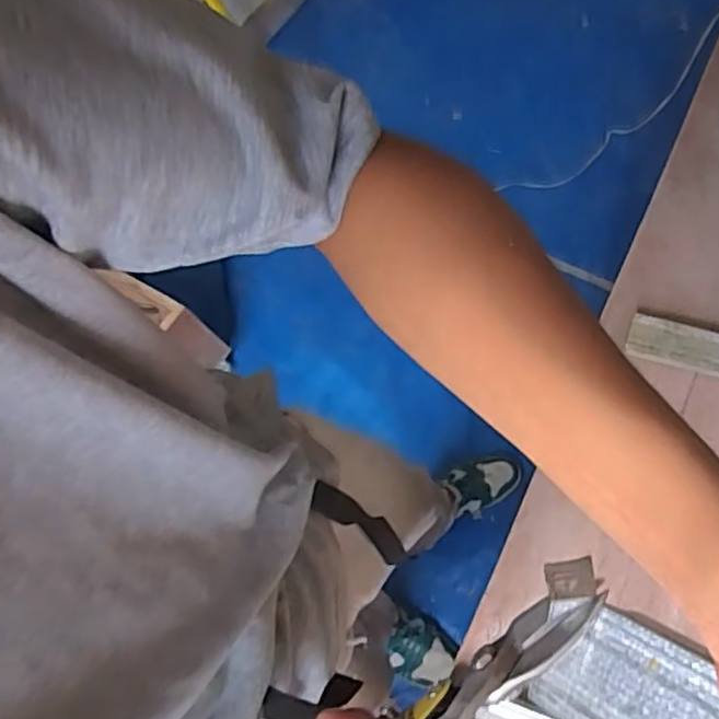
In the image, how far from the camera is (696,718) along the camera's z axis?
8.38 inches

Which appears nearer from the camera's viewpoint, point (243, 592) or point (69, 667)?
point (69, 667)

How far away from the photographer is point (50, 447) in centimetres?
32.1

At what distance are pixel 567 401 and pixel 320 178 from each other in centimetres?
13.7

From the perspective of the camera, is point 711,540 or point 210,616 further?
point 210,616

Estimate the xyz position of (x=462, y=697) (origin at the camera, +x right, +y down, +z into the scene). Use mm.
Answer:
(43, 133, 262)

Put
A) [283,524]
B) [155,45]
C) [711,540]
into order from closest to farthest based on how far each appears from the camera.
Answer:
[711,540] < [155,45] < [283,524]

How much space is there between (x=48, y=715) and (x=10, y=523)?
0.282ft

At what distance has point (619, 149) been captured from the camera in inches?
56.82

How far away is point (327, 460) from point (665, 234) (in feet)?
1.857

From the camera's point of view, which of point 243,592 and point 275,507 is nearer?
point 243,592

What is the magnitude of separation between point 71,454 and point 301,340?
1.236 metres

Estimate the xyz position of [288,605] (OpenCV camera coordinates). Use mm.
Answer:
(-40, 168, 484)

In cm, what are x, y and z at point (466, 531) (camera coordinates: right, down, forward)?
(24.3, 36.5, 140.9)

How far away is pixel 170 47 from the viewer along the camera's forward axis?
25.0cm

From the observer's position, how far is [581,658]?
0.258 m

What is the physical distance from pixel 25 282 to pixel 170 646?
0.210 m

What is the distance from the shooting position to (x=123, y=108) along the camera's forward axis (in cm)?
24.1

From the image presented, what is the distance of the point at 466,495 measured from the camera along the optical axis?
1.369 meters

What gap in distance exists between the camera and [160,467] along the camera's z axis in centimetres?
37.1

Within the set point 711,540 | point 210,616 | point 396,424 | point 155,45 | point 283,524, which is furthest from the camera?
point 396,424

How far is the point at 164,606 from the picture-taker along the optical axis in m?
0.391

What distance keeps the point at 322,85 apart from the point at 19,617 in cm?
25.2
